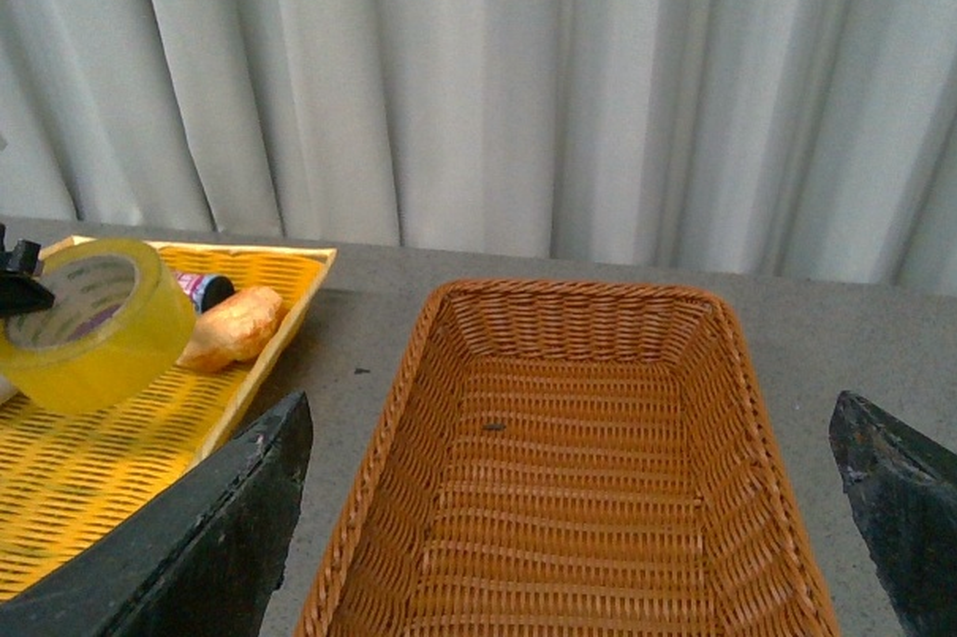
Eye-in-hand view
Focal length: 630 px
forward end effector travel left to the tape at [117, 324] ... 22.6 centimetres
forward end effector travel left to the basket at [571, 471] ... 22.0 centimetres
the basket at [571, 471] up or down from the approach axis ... down
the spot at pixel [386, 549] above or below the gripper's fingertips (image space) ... below
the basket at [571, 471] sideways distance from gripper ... 3.4 centimetres to the right
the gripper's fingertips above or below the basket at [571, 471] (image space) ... above
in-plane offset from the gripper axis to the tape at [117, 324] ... 23.9 centimetres to the left, 14.6 centimetres down
